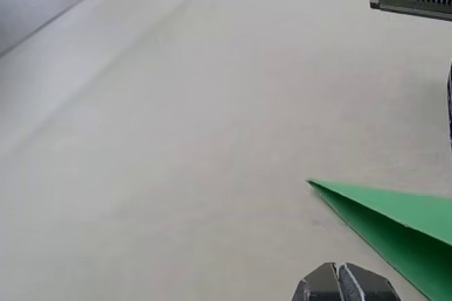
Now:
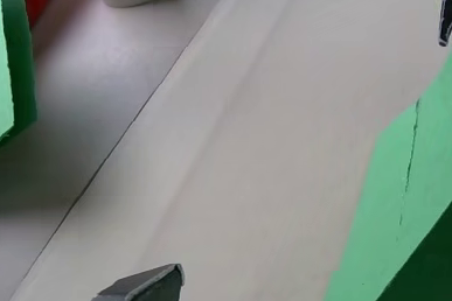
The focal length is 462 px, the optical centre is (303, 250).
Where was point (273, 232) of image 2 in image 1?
[155, 166]
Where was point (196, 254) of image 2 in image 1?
[65, 177]
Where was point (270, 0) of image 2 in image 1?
out of view
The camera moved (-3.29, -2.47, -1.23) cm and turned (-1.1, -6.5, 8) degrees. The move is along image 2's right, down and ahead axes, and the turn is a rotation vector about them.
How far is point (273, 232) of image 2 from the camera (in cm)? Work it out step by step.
Same point in image 1: (155, 166)
Lens distortion: small
Without the rotation = (155, 166) rotated by (1.1, 6.5, -8) degrees = (200, 177)
Shift in x = 200 - 273 = -73 px
Pixels from centre = 200 - 303 = -103 px
Depth = (focal length * move right - pixels from centre * move ahead) / shift = (462 * (-3.29) - (-103) * (-1.23)) / (-73) = (-1519.98 - 126.69) / (-73) = -1646.67 / (-73) = 22.6 cm
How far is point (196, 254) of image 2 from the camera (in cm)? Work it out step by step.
Same point in image 1: (65, 177)
Lens distortion: small
Without the rotation = (65, 177) rotated by (1.1, 6.5, -8) degrees = (119, 201)
Shift in x = 119 - 196 = -77 px
Pixels from centre = 119 - 303 = -184 px
Depth = (focal length * move right - pixels from centre * move ahead) / shift = (462 * (-3.29) - (-184) * (-1.23)) / (-77) = (-1519.98 - 226.32) / (-77) = -1746.3 / (-77) = 22.7 cm
